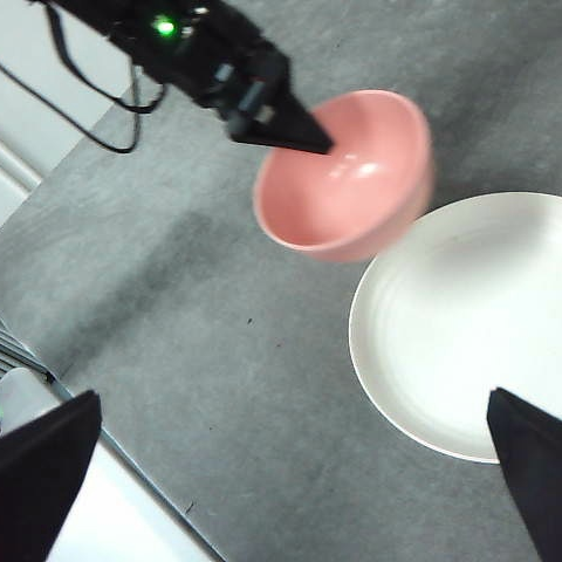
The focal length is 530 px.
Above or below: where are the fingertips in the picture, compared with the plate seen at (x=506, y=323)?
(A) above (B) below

B

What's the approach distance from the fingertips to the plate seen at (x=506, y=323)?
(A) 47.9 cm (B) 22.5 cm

B

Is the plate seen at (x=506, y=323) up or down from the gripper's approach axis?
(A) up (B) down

B

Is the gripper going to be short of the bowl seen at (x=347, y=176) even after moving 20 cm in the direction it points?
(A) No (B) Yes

B

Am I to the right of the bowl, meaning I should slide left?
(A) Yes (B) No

B

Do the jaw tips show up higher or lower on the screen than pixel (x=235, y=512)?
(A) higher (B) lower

A

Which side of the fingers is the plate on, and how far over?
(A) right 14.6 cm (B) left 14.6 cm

A

